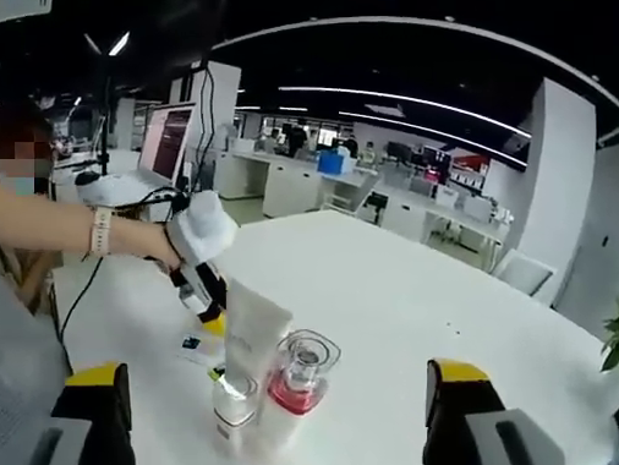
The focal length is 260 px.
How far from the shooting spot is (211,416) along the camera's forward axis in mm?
223

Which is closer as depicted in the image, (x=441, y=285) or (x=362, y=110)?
(x=441, y=285)

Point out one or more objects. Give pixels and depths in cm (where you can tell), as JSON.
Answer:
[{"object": "white tube", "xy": [253, 321], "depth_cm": 17.1}, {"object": "small clear bottle", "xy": [235, 405]}]

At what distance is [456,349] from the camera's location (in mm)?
423

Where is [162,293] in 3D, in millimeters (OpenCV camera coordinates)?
(-273, 111, 415)

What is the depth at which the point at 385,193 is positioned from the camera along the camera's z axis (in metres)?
2.488

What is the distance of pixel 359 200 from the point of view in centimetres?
223.6

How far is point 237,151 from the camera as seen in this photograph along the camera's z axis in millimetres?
3671

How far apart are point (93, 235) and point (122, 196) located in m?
0.381

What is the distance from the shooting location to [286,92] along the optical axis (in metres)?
4.888

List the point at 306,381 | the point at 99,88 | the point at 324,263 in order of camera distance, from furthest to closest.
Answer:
the point at 99,88, the point at 324,263, the point at 306,381

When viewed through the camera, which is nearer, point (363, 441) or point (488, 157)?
point (363, 441)

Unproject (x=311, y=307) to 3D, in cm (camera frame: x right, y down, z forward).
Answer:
(0.5, 14.3, 48.0)

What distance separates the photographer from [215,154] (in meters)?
3.712

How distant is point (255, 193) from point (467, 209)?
3047 mm

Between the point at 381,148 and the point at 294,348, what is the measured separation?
219.14 inches

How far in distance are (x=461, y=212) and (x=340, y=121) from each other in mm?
3432

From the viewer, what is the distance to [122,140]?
12.394 feet
